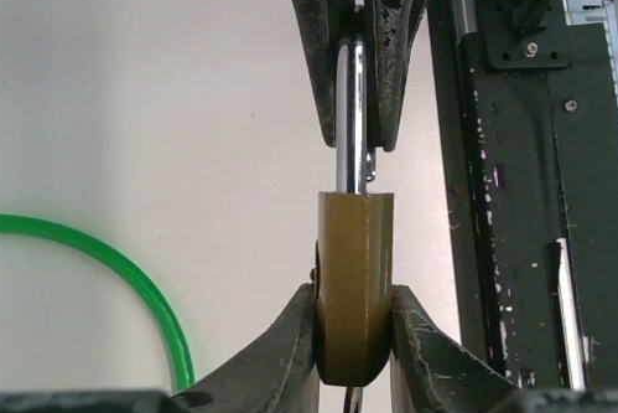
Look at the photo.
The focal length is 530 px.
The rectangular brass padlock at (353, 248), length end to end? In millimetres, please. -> Around 39 millimetres, longest side.
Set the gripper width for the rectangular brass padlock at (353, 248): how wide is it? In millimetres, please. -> My estimate is 15 millimetres.
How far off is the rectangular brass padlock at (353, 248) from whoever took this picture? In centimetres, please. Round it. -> Approximately 11 centimetres.
